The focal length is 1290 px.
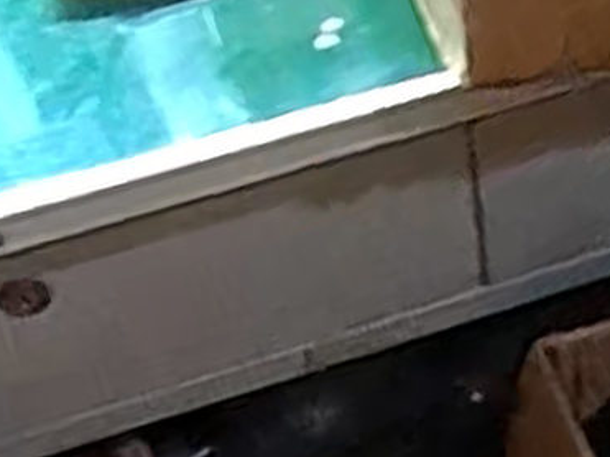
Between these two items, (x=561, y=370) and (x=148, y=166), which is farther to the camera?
(x=561, y=370)

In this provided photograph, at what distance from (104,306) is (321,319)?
9.4 cm

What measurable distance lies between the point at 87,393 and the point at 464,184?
180 millimetres

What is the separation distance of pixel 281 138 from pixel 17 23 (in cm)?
13.1

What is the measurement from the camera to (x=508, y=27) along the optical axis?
16.63 inches

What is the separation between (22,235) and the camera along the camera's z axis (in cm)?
45.2

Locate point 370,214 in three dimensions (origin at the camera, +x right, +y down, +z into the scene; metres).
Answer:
(0.027, -0.006, 0.520)

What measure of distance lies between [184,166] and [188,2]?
8.9cm

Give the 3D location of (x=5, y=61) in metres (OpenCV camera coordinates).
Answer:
(-0.112, -0.063, 0.502)

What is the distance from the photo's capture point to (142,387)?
1.833ft

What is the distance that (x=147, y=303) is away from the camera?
0.527 m

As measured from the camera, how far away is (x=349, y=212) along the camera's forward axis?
0.518 metres

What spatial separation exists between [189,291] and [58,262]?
57 mm

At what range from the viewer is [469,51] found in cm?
43.1

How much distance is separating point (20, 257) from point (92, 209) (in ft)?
0.186

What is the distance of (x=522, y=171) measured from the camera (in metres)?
0.523

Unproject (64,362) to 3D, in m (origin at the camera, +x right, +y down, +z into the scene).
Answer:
(-0.096, 0.054, 0.538)

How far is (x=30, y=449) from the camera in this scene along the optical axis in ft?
1.867

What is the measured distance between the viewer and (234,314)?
54.4cm
